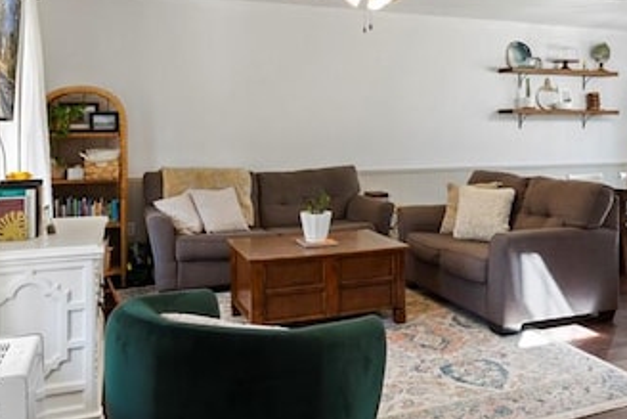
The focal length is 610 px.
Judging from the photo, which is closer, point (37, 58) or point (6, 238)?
point (6, 238)

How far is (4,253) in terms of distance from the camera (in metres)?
2.42

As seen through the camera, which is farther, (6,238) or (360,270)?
(360,270)

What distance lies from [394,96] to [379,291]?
2925 mm

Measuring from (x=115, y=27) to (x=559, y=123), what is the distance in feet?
16.5

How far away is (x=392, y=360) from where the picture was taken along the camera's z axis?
3.39 m

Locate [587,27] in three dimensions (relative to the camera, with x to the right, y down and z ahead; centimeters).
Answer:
(324, -214, 691)

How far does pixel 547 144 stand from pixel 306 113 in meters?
3.05

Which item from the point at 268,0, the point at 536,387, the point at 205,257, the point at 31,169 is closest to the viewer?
the point at 536,387

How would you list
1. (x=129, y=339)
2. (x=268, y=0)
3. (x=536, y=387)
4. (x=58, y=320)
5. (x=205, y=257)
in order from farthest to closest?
(x=268, y=0) → (x=205, y=257) → (x=536, y=387) → (x=58, y=320) → (x=129, y=339)

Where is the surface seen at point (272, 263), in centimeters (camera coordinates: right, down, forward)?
(-24, 32, 373)

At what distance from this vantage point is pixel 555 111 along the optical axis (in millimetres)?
6918

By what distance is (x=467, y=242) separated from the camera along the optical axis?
4.35 m

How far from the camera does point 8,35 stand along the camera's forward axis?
9.51ft

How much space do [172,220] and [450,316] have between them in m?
2.20

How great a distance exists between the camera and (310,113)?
600 centimetres

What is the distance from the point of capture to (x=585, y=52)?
7.03 m

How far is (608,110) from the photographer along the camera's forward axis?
23.7ft

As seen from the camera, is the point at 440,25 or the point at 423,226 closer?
the point at 423,226

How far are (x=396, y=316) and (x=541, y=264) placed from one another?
981 mm

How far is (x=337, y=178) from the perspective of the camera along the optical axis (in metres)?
5.63

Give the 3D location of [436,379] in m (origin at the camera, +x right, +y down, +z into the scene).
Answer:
(0.63, 0.86, 3.15)

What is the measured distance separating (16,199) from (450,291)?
9.12 feet
